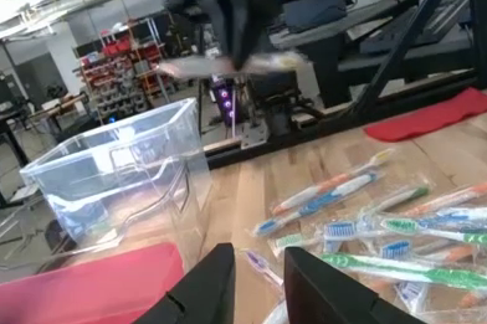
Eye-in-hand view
Q: Distance the end effector must still advance to draw even with the toothbrush at pixel (256, 63)? (in centimeters)
A: 32.8 cm
Q: Per the end effector's camera, does it need to go up or down to point at the toothbrush at pixel (256, 63)?
A: up
